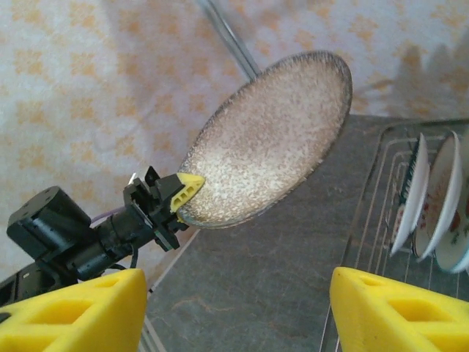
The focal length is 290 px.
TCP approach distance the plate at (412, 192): 22.3cm
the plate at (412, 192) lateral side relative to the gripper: Right
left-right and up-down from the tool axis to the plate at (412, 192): Right by 20.6cm, then down by 9.4cm
